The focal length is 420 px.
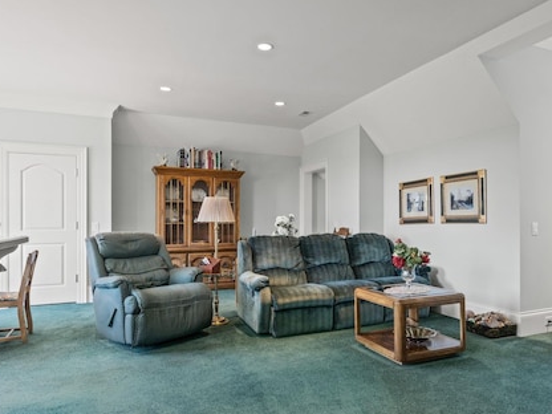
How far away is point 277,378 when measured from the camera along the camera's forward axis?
2916 mm

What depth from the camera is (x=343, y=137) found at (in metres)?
6.31

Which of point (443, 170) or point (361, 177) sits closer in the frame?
point (443, 170)

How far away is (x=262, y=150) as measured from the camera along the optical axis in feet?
24.5

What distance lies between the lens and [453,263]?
15.2ft

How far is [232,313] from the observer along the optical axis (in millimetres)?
5001

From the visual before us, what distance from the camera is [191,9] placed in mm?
3195

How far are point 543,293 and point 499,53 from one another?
7.64 feet

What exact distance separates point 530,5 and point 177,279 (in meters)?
3.87

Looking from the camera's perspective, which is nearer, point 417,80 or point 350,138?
point 417,80

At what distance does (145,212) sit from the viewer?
6844 millimetres

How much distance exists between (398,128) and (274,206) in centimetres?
303

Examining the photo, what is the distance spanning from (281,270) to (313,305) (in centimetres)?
67

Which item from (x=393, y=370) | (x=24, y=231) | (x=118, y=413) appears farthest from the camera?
(x=24, y=231)

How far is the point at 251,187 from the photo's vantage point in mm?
7523

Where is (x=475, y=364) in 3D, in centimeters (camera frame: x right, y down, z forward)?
(151, 119, 302)

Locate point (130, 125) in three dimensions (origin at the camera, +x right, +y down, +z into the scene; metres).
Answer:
(-2.10, -1.19, 6.48)

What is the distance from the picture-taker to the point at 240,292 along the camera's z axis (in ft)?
14.8

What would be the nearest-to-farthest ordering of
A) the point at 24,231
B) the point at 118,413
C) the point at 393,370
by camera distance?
the point at 118,413 < the point at 393,370 < the point at 24,231

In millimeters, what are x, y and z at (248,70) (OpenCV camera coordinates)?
(-264, -1396, 4448)

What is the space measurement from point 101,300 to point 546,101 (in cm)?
462

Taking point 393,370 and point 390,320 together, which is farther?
point 390,320

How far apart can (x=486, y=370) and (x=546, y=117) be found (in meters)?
2.60
